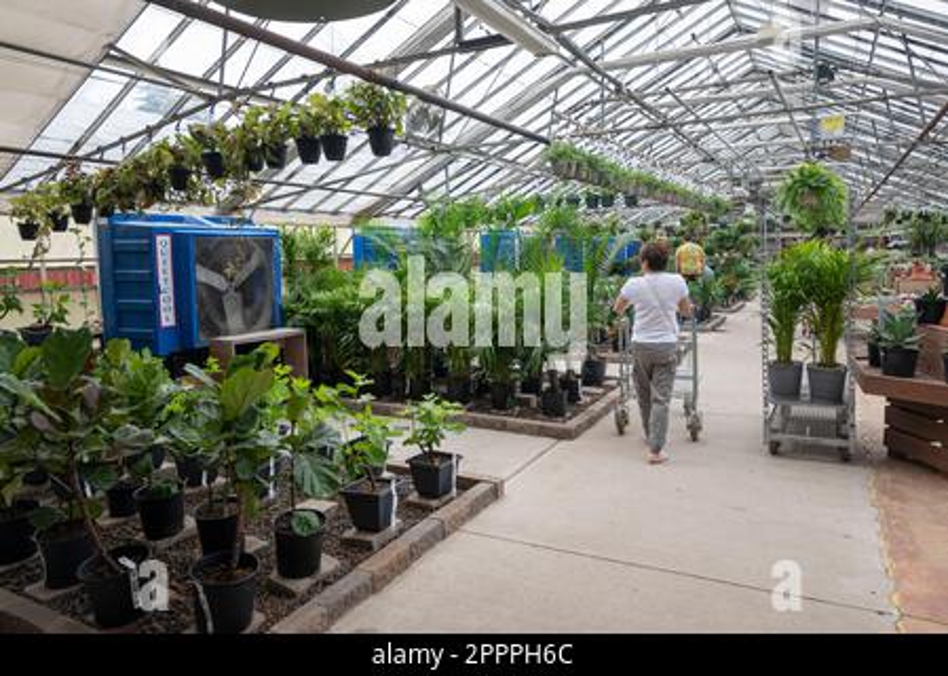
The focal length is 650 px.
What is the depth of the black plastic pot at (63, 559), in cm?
244.5
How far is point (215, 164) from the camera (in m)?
5.371
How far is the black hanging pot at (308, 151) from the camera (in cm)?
511.3
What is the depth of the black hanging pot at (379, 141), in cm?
496.9
